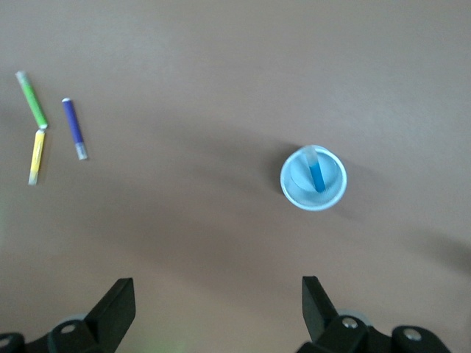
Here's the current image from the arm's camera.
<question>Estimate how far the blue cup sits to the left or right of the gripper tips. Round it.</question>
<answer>Right: 12 cm</answer>
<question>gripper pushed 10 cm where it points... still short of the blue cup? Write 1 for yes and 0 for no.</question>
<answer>1</answer>
